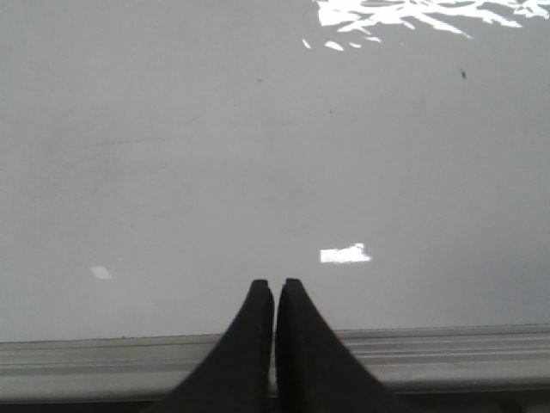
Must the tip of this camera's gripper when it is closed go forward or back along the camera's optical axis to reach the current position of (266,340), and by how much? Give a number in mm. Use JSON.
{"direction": "back", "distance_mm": 34}

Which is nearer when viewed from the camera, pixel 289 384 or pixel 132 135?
pixel 289 384

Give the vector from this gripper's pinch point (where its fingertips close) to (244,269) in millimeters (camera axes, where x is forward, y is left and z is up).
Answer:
(44, 11, 3)

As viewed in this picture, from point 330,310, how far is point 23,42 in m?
0.160

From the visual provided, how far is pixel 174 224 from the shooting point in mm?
165

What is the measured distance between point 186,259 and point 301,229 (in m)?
0.046

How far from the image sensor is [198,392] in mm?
64

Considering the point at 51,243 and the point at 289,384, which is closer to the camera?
the point at 289,384

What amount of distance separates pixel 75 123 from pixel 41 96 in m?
0.018

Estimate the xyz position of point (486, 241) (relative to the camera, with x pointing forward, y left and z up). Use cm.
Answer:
(15.8, -7.8, -1.9)

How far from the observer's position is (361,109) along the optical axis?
0.173 meters

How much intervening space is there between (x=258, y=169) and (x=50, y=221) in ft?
0.273

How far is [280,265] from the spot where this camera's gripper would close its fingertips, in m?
0.043

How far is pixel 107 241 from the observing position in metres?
0.164

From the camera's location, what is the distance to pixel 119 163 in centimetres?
16.9

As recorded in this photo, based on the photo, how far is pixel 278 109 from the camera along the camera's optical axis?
17.1 centimetres

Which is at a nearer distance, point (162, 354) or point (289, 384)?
point (289, 384)

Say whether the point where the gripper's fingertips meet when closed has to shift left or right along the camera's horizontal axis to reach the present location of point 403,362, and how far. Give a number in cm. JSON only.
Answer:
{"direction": "right", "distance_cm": 4.5}

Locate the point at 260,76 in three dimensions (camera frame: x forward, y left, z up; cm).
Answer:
(17.2, 0.6, 4.6)

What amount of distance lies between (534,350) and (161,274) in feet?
0.442

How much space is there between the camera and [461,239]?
0.520ft

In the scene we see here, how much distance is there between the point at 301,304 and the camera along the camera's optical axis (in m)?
0.097

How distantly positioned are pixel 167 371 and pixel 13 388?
54mm

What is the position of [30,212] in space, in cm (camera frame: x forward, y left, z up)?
(16.7, 9.6, -0.9)

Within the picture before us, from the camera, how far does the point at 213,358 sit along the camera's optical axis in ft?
0.248
